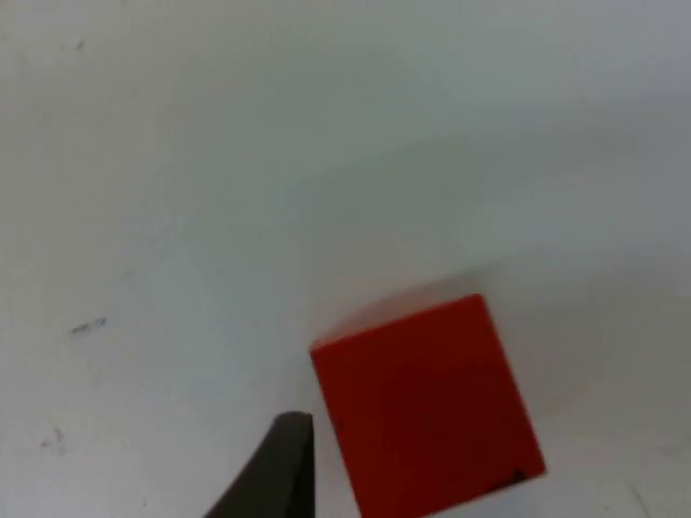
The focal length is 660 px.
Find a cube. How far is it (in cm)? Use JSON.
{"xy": [427, 405], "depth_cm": 17.3}
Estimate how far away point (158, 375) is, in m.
0.217
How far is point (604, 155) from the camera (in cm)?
24.3
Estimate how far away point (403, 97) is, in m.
0.238
